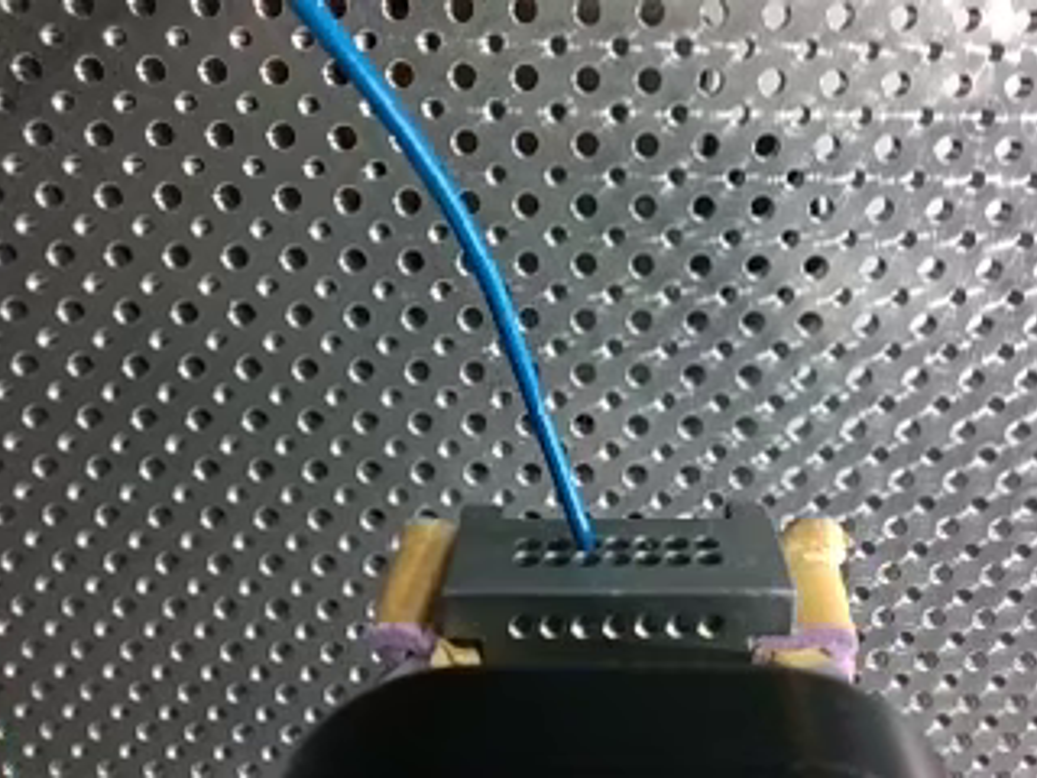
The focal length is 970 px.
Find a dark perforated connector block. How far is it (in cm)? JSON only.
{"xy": [675, 591], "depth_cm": 11.2}
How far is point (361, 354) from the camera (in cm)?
35.0
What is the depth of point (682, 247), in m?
0.336
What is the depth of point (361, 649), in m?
0.393
